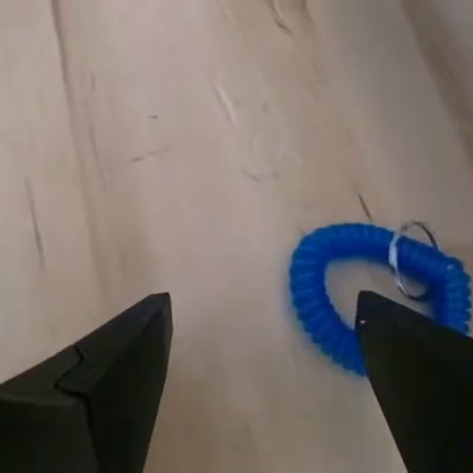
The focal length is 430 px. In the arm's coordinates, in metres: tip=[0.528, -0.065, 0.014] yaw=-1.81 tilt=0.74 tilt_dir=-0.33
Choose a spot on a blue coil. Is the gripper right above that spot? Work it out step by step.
Blue coil: at (348, 241)
Where the gripper would land: (260, 323)
Error right in the image ≈ 0.027 m
Error up in the image ≈ 0.024 m
Image right, in the arm's axes = (cos(yaw), sin(yaw)) = (cos(-1.81), sin(-1.81)) = (-0.237, -0.972)
Image up, in the arm's axes = (-sin(yaw), cos(yaw)) = (0.972, -0.237)
Move = error right * image right + error up * image up = 0.027 * (-0.237, -0.972) + 0.024 * (0.972, -0.237) = (0.017, -0.032) m
Goal = tip + move = (0.528, -0.065) + (0.017, -0.032) = (0.545, -0.097) m
Distance to move = sqrt(0.017^2 + (-0.032)^2) = 0.036 m
Lined up (within 0.02 m)? 0.036 >= 0.02, so no
